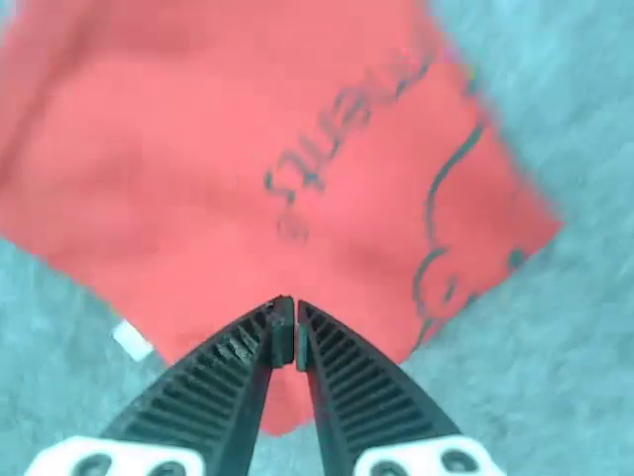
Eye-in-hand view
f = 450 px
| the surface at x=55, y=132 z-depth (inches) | 6.5 |
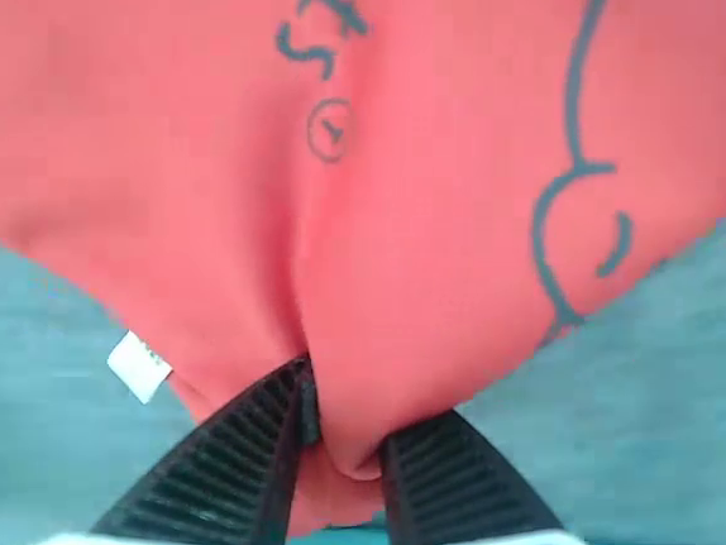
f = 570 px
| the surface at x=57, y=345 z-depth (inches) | 7.5 |
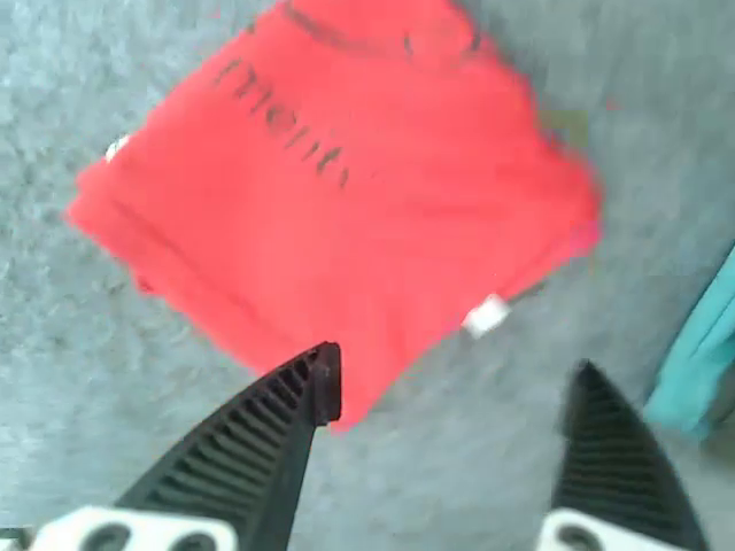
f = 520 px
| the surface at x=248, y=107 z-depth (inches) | 8.6 |
